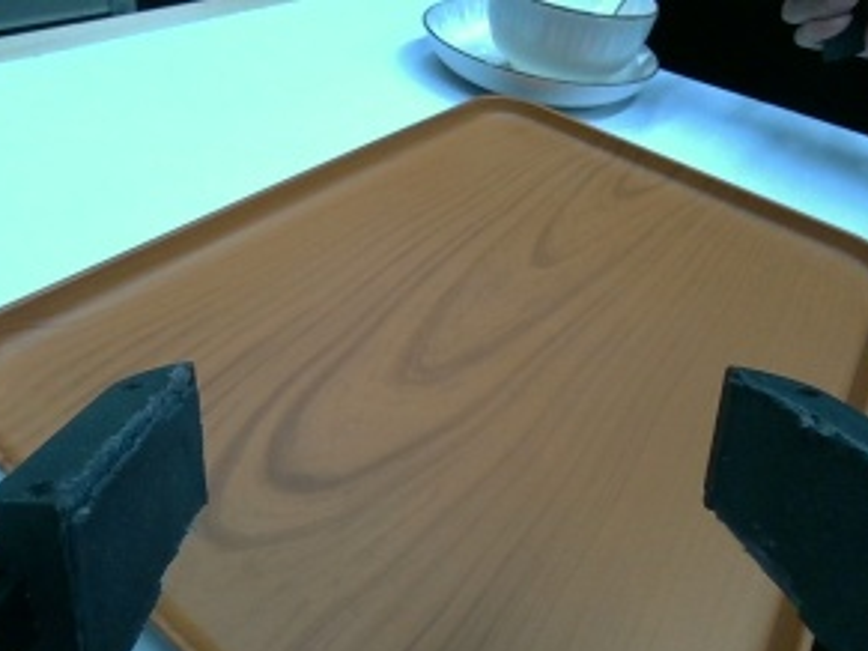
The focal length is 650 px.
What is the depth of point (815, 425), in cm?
8.0
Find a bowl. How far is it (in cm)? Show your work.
Location: (565, 37)
Edges: (493, 40), (645, 40)
Span in the image = 645 - 493 = 152 px
Actual span ≈ 10.3 cm
Depth = focal length * actual span / span in the image = 650 * 10.3 / 152 = 44.0 cm
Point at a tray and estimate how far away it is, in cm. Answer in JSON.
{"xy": [463, 315], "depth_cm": 28.0}
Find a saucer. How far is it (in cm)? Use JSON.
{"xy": [490, 76], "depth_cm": 44.3}
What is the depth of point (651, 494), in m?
0.223
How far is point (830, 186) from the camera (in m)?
0.418
